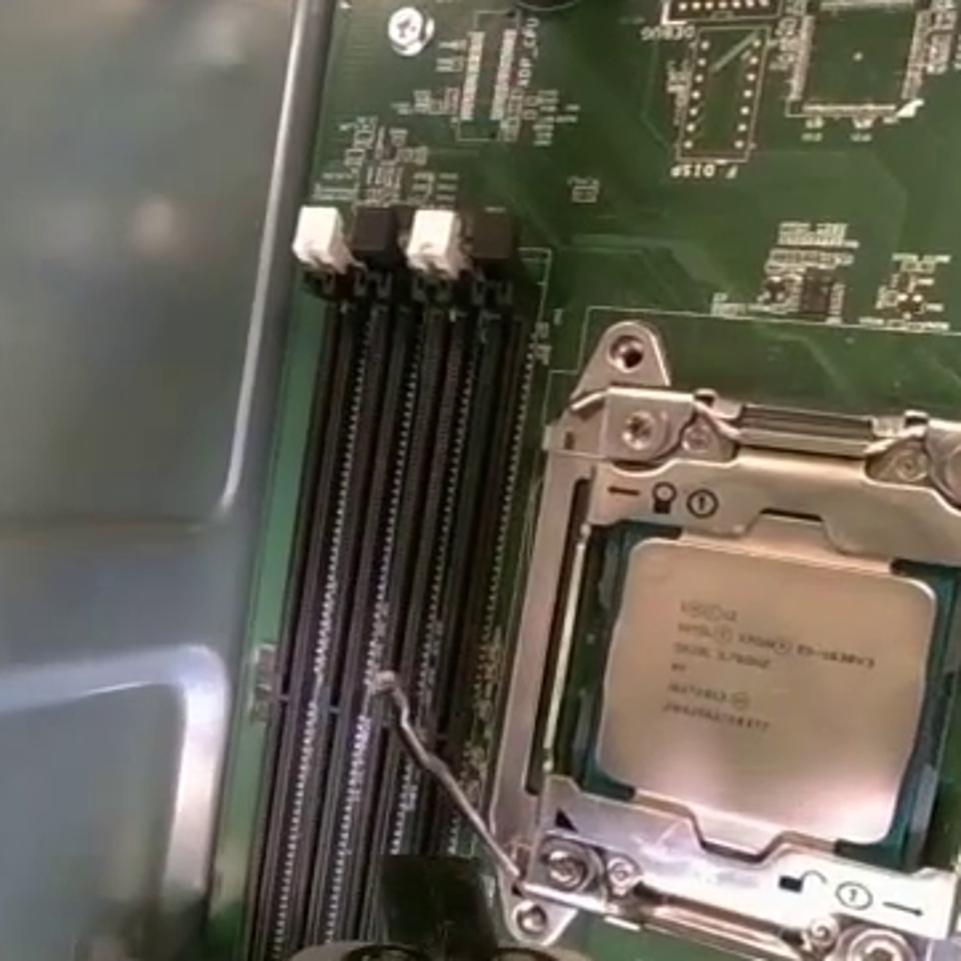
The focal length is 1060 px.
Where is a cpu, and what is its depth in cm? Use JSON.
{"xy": [770, 688], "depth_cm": 15.1}
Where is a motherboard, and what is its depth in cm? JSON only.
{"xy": [882, 185], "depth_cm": 15.0}
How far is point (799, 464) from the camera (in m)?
0.150
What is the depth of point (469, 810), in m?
0.179
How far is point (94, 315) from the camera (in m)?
0.150
